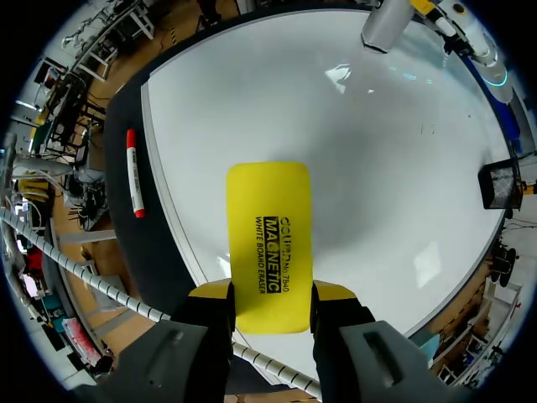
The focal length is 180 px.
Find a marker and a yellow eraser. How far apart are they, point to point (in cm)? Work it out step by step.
Marker: pixel (131, 134), depth ~ 19.2 cm
Yellow eraser: pixel (269, 193), depth ~ 9.3 cm
Difference across the image ~ 24.1 cm
Depth difference = 19.2 - 9.3 = 9.9 cm
Distance = sqrt(difference across the image**2 + depth difference**2) = sqrt(24.1**2 + 9.9**2) = 26.1 cm
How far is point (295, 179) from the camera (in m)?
0.095
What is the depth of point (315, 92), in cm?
17.3
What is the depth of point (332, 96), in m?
0.171
